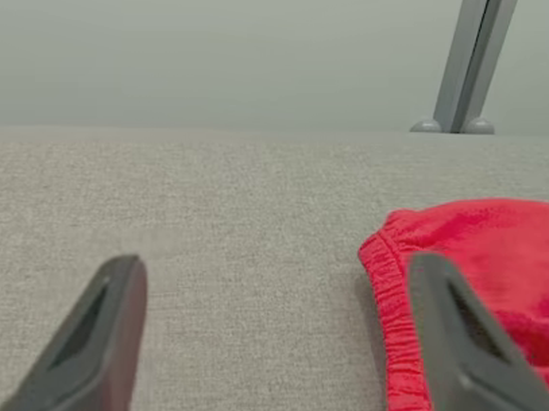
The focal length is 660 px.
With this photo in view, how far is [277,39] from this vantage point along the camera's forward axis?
712 mm

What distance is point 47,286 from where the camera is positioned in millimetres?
303

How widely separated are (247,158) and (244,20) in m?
0.310

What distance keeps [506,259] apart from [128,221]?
0.625ft

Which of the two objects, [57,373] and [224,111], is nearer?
[57,373]

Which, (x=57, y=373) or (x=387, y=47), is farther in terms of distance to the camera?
(x=387, y=47)

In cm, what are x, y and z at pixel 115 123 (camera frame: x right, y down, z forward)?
(-17.5, -9.1, 74.3)

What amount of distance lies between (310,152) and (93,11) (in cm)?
34.6

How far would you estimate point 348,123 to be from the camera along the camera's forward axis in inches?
30.78

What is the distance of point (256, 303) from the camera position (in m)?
0.302

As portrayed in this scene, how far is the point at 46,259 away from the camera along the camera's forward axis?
320 mm

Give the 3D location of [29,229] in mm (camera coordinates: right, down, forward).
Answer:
(-124, 12, 341)

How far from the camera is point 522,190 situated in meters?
0.413

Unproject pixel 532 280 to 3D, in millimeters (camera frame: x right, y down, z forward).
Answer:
(107, 31, 271)

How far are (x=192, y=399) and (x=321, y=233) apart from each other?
127 millimetres

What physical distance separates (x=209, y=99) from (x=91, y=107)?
12.9 centimetres

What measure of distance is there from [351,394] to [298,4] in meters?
0.516

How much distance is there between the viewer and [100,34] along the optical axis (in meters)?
0.687

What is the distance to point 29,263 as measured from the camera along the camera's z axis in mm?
317

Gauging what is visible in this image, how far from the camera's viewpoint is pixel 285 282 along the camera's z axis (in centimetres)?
31.7
